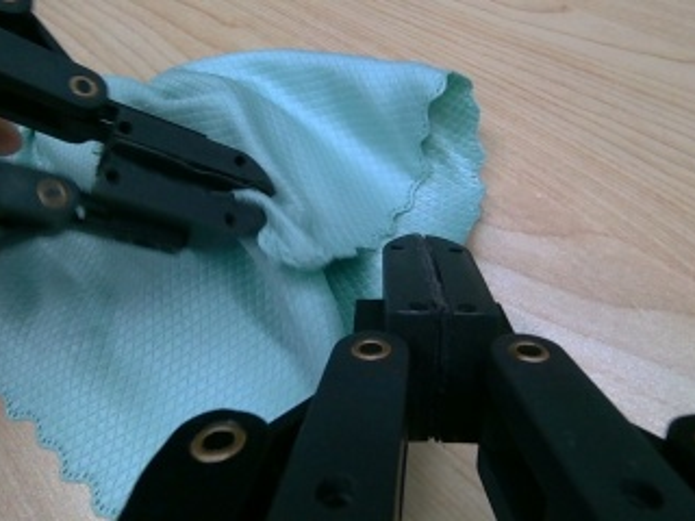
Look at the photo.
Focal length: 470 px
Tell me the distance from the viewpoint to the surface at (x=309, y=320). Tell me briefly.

Roughly 4.4 in.

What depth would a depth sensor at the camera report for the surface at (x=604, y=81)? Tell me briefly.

Approximately 6.9 in.

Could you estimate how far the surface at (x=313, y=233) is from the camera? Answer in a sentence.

I'd say 4.8 in.

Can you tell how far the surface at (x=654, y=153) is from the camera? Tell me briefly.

Approximately 6.1 in.

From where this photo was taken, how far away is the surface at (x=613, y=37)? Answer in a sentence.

It's about 7.3 in away.

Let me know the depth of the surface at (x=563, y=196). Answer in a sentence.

The surface at (x=563, y=196) sits about 6.0 in away.

